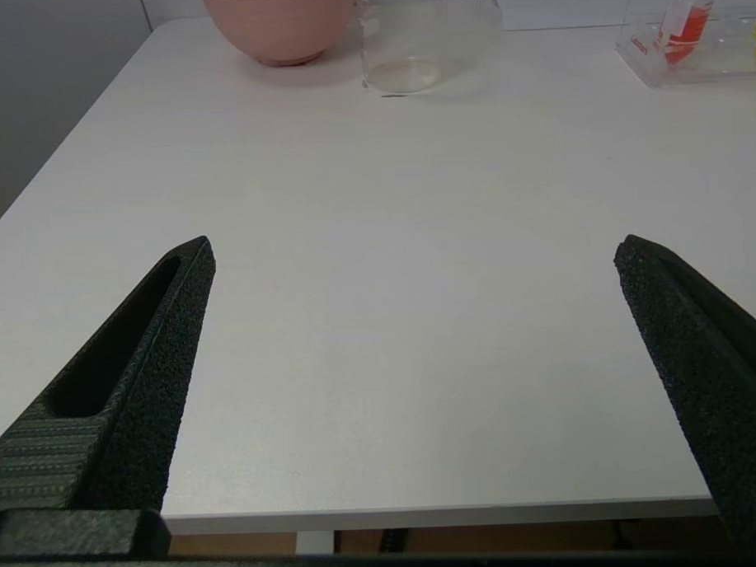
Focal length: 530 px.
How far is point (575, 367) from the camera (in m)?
0.252
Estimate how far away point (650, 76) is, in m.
0.434
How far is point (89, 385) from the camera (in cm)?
8.0
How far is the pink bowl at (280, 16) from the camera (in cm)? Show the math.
True size ≈ 12.0 cm
Opposite edges: (214, 21), (348, 21)
Apparent size = 348 - 214 = 134 px
Distance = focal length * true size / apparent size = 530 * 12.0 / 134 = 47.5 cm
